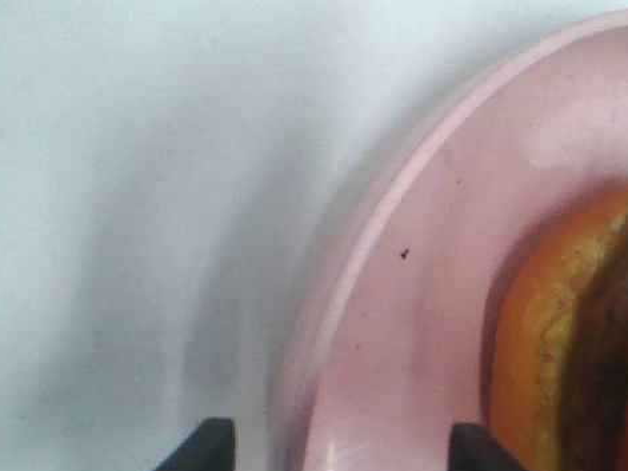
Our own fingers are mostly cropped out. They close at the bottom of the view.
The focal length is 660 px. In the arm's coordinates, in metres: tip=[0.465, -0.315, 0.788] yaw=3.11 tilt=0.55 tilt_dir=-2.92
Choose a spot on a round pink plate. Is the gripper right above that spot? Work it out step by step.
Round pink plate: pixel (388, 402)
Spot straight below the gripper: (296, 425)
Error right in the image ≈ 0.024 m
Error up in the image ≈ 0.000 m
Image right, in the arm's axes = (cos(yaw), sin(yaw)) = (cos(3.11), sin(3.11)) = (-1.000, 0.032)
Image up, in the arm's axes = (-sin(yaw), cos(yaw)) = (-0.032, -1.000)
Move = error right × image right + error up × image up = 0.024 × (-1.000, 0.032) + 0.000 × (-0.032, -1.000) = (-0.024, 0.001) m
New position = tip + move = (0.465, -0.315) + (-0.024, 0.001) = (0.441, -0.314) m
Distance to move = √((-0.024)² + 0.001²) = 0.024 m
Lined up (within 0.02 m)? 0.024 ≥ 0.02, so no
